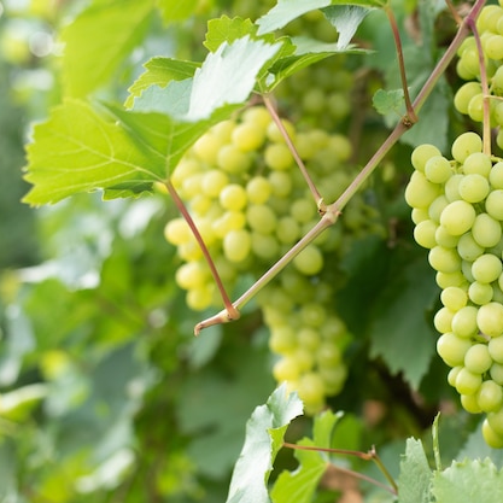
> Is the bunch of green grapes @ 485,270 nearer the camera than the large grape cluster @ 268,226 is?
Yes.
> Please compute the straight-line distance between the spot at pixel 327,323 and the bunch of green grapes @ 485,270.
32.5 centimetres.
> Taking the spot at pixel 495,288 as the closer one, how much farther is the spot at pixel 352,291?
29.5 centimetres.
> Quick check: how far is the large grape cluster @ 268,226 from the leaf stem @ 203,250?
16.8 centimetres.
> Estimate the distance between the camera and the leaf stem @ 203,250.
69.2 centimetres.
> Please report the distance between the lens and the spot at pixel 327,323.
92.9 centimetres.
> Please estimate how far the spot at pixel 370,228 lies from the spot at pixel 495,288.
30.0 centimetres.
> Say the depth of the spot at pixel 370,228.
92.2 centimetres.
